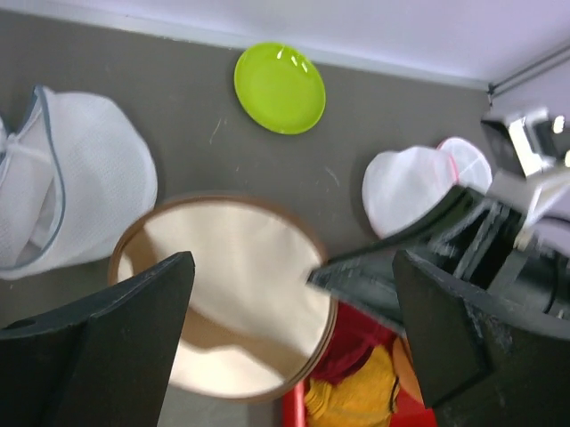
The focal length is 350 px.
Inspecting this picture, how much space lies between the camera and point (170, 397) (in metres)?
0.42

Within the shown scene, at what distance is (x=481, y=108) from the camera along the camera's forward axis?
0.76 m

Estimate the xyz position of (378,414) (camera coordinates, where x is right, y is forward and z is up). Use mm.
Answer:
(123, 473, -275)

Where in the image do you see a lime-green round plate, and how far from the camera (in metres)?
[279,87], 0.548 metres

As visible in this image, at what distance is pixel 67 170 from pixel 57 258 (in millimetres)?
98

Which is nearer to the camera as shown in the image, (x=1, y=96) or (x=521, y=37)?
(x=1, y=96)

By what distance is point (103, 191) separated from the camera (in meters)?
0.39

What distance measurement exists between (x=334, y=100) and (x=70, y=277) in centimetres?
46.9

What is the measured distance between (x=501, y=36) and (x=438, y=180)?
1.120 feet

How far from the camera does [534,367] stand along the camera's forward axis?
0.201 feet

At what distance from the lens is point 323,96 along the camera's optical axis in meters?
0.56

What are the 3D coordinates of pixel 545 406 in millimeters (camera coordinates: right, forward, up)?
(46, 62, -35)

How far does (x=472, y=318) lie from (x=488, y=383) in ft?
0.05

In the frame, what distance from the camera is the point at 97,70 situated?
1.474ft

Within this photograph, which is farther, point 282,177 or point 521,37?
point 521,37

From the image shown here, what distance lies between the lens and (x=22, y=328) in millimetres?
67

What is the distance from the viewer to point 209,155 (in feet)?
1.61
